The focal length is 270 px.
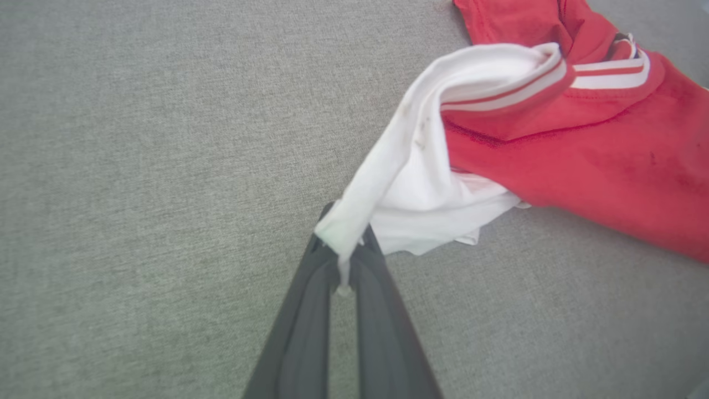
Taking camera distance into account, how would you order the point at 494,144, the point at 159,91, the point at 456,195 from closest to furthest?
the point at 456,195 < the point at 494,144 < the point at 159,91

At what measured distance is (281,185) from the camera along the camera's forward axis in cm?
14.6

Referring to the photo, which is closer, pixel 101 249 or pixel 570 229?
pixel 101 249

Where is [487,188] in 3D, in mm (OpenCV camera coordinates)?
(61, -1, 121)

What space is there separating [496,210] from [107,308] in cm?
18.7

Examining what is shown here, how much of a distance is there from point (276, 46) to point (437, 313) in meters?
0.193

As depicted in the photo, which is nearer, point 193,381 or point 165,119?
point 193,381

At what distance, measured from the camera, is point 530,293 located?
0.493ft

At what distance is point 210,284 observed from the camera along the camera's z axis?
4.96 inches

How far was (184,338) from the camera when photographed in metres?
0.118

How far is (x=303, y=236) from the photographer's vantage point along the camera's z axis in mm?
138

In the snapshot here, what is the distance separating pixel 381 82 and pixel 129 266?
17.4cm

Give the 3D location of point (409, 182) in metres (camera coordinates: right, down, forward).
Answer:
(0.021, -0.003, 0.100)

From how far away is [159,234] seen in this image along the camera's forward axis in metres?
0.129

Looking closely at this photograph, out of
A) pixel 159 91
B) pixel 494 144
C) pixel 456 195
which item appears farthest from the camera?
pixel 159 91

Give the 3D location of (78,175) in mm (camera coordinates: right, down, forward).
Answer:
(-142, -8, 134)

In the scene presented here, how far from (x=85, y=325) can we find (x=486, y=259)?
0.199 m

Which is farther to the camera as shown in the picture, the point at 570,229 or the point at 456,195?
the point at 570,229

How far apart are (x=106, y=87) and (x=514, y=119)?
0.225 meters

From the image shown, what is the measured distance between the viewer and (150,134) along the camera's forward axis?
5.78 inches

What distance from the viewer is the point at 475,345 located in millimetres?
138

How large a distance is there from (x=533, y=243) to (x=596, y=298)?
54 millimetres

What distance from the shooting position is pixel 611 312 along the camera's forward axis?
0.158 meters
